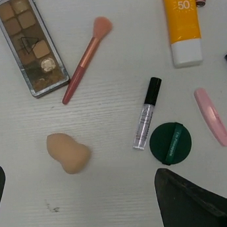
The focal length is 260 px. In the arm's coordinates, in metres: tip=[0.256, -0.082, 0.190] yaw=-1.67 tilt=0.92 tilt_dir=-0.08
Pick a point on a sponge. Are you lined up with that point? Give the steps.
Sponge: at (68, 153)
Spot straight below the gripper: (87, 162)
Gap right in the image ~ -0.021 m
Gap up in the image ~ 0.010 m
Image right, in the arm's axes = (cos(yaw), sin(yaw)) = (cos(-1.67), sin(-1.67)) = (-0.099, -0.995)
Image up, in the arm's axes = (-sin(yaw), cos(yaw)) = (0.995, -0.099)
Move = gap right * image right + gap up * image up = -0.021 * (-0.099, -0.995) + 0.010 * (0.995, -0.099) = (0.012, 0.020) m
Goal = tip + move = (0.256, -0.082) + (0.012, 0.020) = (0.268, -0.062) m
Distance to move = sqrt(0.012**2 + 0.020**2) = 0.023 m
Lined up (within 0.02 m)? 0.023 >= 0.02, so no
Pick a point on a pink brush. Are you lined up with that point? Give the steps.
Pink brush: at (86, 60)
Spot straight below the gripper: (87, 162)
Gap right in the image ~ -0.003 m
Gap up in the image ~ 0.124 m
Image right, in the arm's axes = (cos(yaw), sin(yaw)) = (cos(-1.67), sin(-1.67)) = (-0.099, -0.995)
Image up, in the arm's axes = (-sin(yaw), cos(yaw)) = (0.995, -0.099)
Move = gap right * image right + gap up * image up = -0.003 * (-0.099, -0.995) + 0.124 * (0.995, -0.099) = (0.124, -0.009) m
Goal = tip + move = (0.256, -0.082) + (0.124, -0.009) = (0.380, -0.091) m
Distance to move = sqrt(0.124**2 + (-0.009)**2) = 0.124 m
Lined up (within 0.02 m)? 0.124 >= 0.02, so no
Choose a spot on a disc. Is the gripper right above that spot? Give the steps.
Disc: at (171, 143)
Spot straight below the gripper: (87, 162)
Gap right in the image ~ 0.101 m
Gap up in the image ~ 0.023 m
Image right, in the arm's axes = (cos(yaw), sin(yaw)) = (cos(-1.67), sin(-1.67)) = (-0.099, -0.995)
Image up, in the arm's axes = (-sin(yaw), cos(yaw)) = (0.995, -0.099)
Move = gap right * image right + gap up * image up = 0.101 * (-0.099, -0.995) + 0.023 * (0.995, -0.099) = (0.013, -0.103) m
Goal = tip + move = (0.256, -0.082) + (0.013, -0.103) = (0.269, -0.185) m
Distance to move = sqrt(0.013**2 + (-0.103)**2) = 0.104 m
Lined up (within 0.02 m)? 0.104 >= 0.02, so no
